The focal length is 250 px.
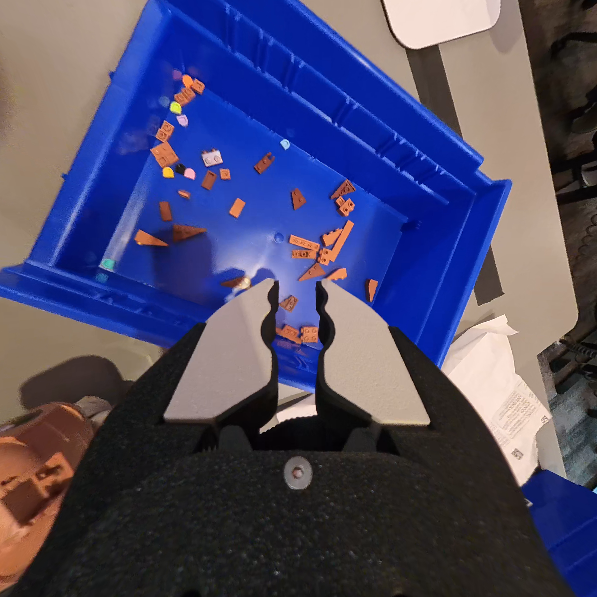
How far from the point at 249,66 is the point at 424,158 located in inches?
6.11

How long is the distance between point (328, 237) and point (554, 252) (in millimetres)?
375

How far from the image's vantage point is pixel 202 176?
0.230 m

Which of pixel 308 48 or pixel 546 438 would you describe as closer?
pixel 308 48

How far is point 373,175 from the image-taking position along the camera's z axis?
251 millimetres

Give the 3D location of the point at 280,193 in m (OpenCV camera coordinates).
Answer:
(-0.018, -0.105, 0.250)

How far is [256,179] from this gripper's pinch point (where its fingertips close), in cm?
15.0

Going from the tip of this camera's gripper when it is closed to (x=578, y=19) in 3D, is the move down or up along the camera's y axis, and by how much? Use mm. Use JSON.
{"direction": "up", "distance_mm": 1629}

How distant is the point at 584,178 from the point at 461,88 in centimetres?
210.9

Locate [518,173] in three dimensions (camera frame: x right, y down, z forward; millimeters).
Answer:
(303, -171, 344)

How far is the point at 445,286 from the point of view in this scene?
0.721ft

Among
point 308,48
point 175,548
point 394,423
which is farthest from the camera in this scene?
point 308,48

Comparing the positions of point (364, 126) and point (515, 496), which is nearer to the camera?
point (515, 496)

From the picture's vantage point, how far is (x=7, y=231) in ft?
0.640

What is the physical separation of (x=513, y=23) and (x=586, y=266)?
6.971ft

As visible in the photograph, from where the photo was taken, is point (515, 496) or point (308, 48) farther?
point (308, 48)

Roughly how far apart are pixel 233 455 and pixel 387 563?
32 millimetres

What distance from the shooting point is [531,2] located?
1361mm

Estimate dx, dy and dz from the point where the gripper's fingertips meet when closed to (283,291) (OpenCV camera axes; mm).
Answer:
(-15, 2, 115)

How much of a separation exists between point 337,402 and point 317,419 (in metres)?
0.216

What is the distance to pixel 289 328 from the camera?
258 millimetres

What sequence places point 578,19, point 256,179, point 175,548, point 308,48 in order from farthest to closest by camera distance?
point 578,19
point 256,179
point 308,48
point 175,548

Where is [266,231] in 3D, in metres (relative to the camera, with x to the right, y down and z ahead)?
(-0.032, -0.067, 0.250)

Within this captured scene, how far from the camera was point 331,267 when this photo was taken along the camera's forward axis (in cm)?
27.4

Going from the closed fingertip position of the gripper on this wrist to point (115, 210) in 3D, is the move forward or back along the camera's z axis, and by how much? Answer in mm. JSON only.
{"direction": "forward", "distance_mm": 58}

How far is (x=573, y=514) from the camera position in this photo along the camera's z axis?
43.4 centimetres

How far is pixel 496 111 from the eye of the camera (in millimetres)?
324
